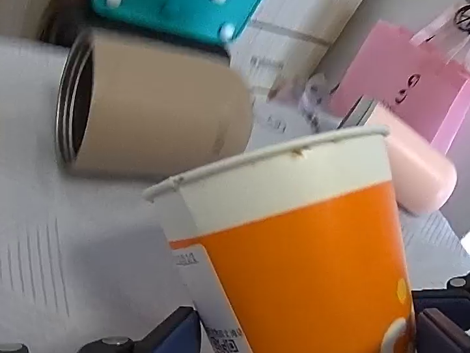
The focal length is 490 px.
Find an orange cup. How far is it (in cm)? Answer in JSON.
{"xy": [285, 240], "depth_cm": 12.5}
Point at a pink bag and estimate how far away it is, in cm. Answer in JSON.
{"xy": [397, 66], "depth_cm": 103.0}
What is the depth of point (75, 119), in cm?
23.7
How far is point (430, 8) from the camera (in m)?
1.068
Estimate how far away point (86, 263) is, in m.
0.216
